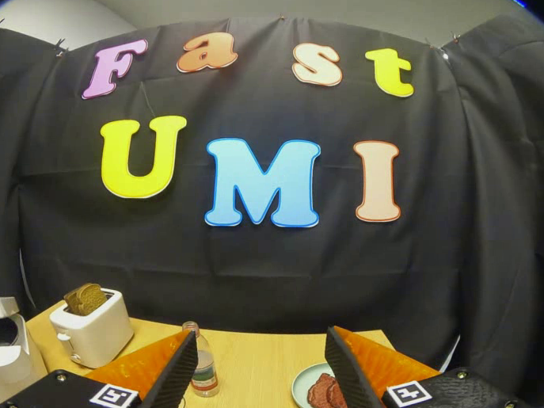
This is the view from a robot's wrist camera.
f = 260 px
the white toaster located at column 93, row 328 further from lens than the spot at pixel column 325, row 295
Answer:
No.
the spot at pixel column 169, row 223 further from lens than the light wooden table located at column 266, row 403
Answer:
Yes.
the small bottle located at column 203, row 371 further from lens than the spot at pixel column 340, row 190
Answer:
No.
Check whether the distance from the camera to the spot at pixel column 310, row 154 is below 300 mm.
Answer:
No.
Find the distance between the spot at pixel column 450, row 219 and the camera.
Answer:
790 mm.
